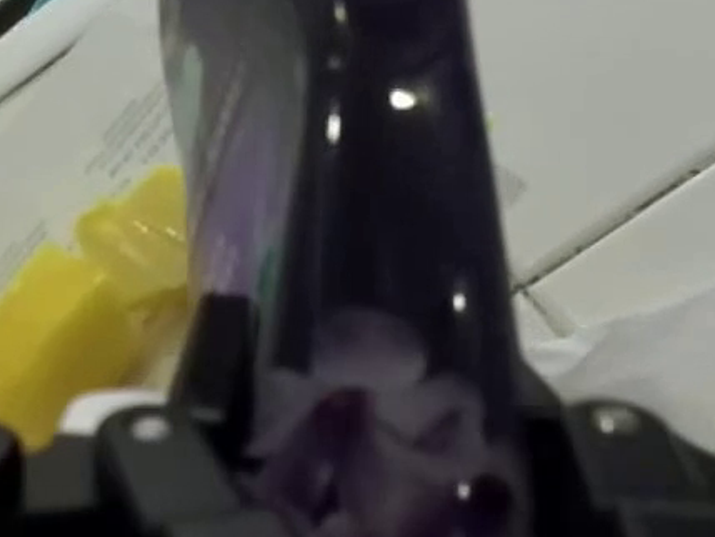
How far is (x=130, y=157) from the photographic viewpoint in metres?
0.358

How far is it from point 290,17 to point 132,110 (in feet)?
0.715

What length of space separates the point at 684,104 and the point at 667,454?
0.213 m

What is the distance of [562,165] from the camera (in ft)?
1.090

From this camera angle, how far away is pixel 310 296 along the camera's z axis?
0.464 feet

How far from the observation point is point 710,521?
112 millimetres

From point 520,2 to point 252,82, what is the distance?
216mm

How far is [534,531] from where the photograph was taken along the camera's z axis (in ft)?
0.475

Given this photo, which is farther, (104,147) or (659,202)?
(104,147)

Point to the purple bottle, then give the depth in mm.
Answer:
(359, 49), 148 mm

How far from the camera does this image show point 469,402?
0.141 metres

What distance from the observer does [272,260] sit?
146mm

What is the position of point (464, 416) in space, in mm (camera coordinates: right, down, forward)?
(11, 16, 141)

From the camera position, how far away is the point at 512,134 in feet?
1.121

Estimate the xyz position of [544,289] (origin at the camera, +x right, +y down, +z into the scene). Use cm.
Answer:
(4.4, 0.5, 31.7)

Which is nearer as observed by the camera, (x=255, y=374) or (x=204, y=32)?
(x=255, y=374)

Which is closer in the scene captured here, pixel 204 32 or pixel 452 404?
pixel 452 404

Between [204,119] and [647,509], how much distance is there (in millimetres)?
82
